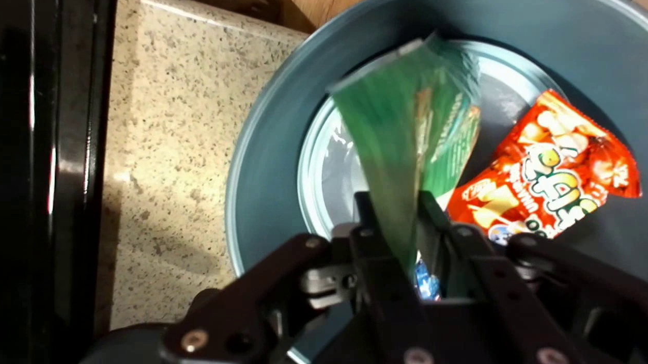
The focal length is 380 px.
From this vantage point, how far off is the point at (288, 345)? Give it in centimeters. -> approx. 10.9 cm
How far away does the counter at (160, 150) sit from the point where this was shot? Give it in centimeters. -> approx. 35.0 cm
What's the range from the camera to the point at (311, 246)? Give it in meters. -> approx. 0.118 m
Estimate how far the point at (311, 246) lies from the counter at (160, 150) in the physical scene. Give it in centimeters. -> approx. 27.9 cm
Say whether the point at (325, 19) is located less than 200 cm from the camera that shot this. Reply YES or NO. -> YES
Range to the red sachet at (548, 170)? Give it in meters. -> approx. 0.274 m
